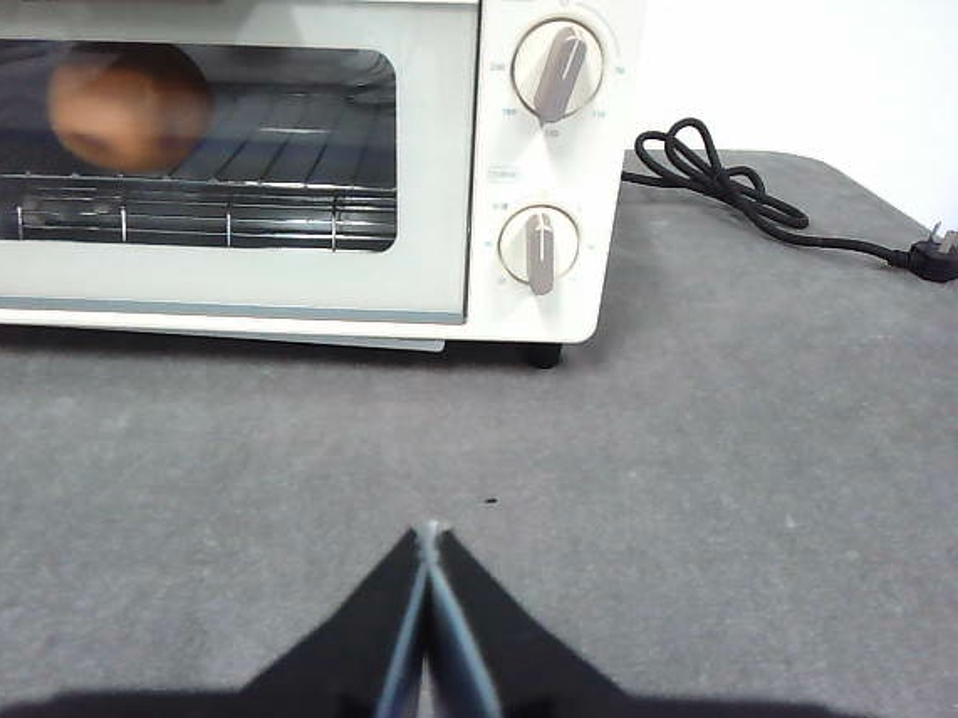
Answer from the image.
- the orange-brown potato width across: 7.0 cm
